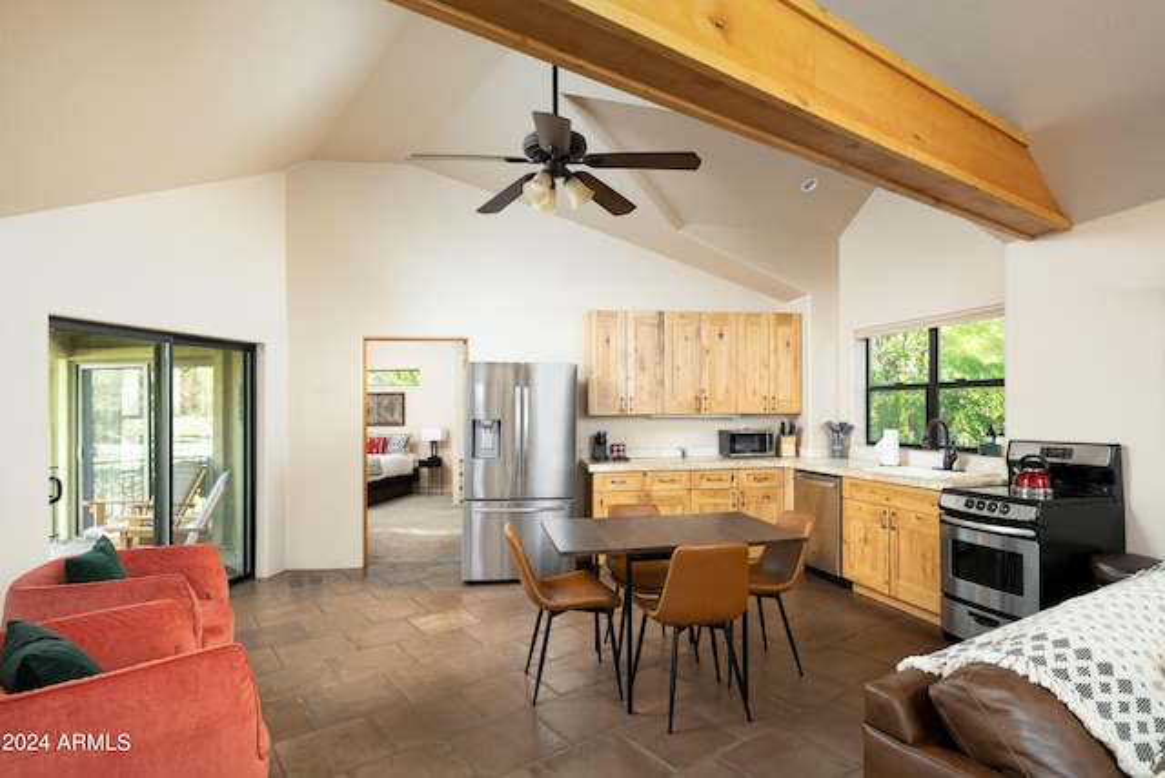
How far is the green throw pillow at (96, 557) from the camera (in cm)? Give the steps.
Endpoints: (63, 575), (127, 575)
Physical size ≈ 27.4 cm
Size in pixels = 127 - 63 = 64 px
Focal length ≈ 600 px
Depth = focal length × physical size / size in pixels = 600 × 27.4 / 64 = 256.9 cm
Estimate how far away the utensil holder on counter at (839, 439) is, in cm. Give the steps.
Endpoints: (839, 421), (839, 459)
Physical size ≈ 33.7 cm
Size in pixels = 459 - 421 = 38 px
Depth = focal length × physical size / size in pixels = 600 × 33.7 / 38 = 532.1 cm
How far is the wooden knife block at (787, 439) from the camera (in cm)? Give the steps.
Endpoints: (788, 420), (787, 458)
Physical size ≈ 35.3 cm
Size in pixels = √((788 - 787)² + (458 - 420)²) = 38 px
Depth = focal length × physical size / size in pixels = 600 × 35.3 / 38 = 557.4 cm
